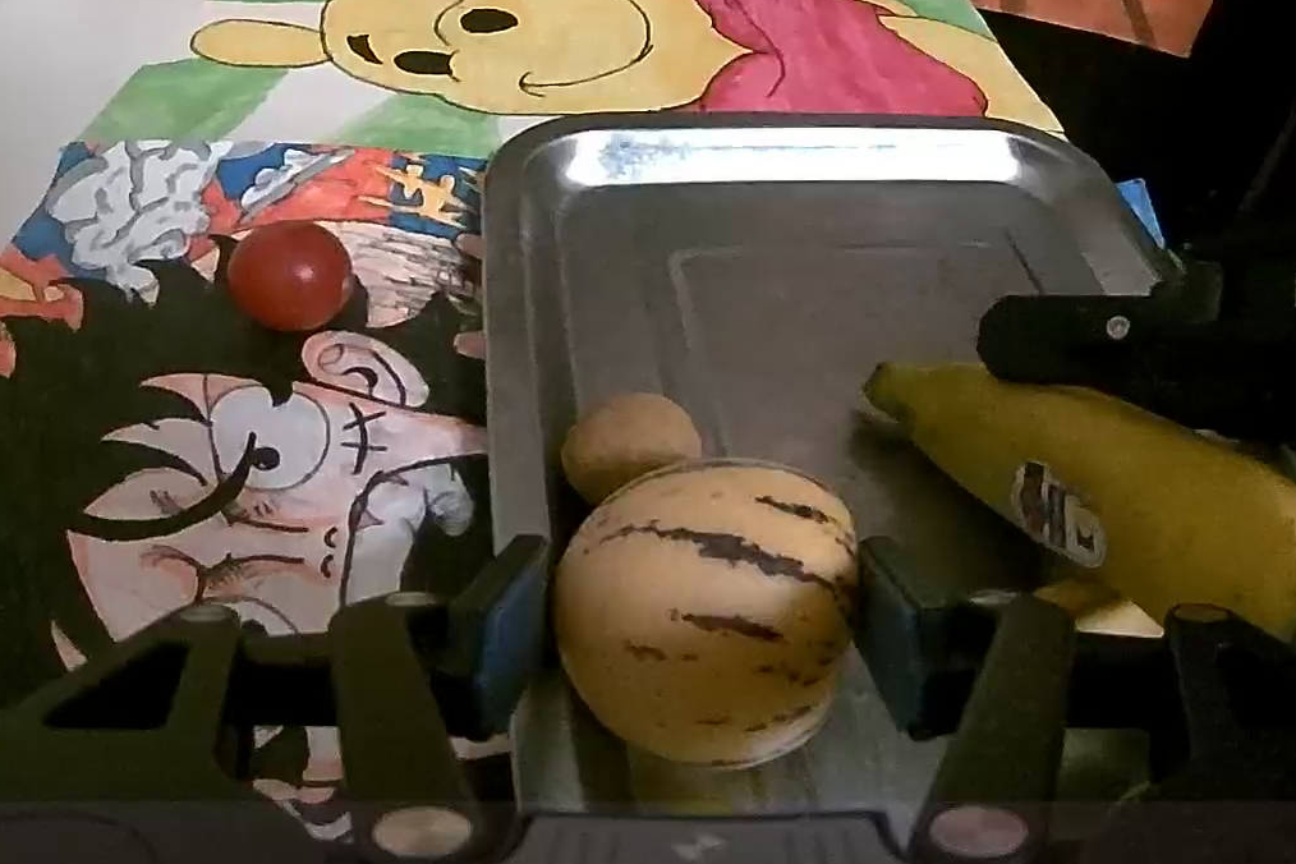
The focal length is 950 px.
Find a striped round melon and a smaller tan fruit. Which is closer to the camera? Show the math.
Striped round melon: pixel (708, 580), depth ≈ 12.2 cm
Smaller tan fruit: pixel (630, 436), depth ≈ 19.0 cm
Depths: 12.2 < 19.0
Answer: striped round melon
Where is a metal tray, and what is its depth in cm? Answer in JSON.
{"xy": [738, 269], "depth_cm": 26.8}
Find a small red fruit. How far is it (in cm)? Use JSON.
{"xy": [290, 269], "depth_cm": 21.4}
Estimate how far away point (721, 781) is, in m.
0.160
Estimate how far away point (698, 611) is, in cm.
12.1
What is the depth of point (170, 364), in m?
0.208
